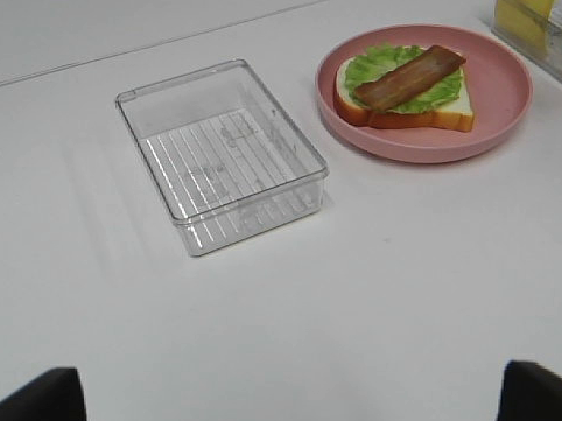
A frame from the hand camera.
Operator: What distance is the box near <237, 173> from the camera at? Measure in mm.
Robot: 538 mm
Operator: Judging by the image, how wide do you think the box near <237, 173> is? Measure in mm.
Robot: 138 mm
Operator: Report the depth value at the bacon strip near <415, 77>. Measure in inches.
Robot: 22.2 in
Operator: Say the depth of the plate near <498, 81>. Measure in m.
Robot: 0.592 m
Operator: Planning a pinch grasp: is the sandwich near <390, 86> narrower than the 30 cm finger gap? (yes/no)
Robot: yes
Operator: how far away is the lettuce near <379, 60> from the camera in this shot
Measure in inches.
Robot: 23.7 in
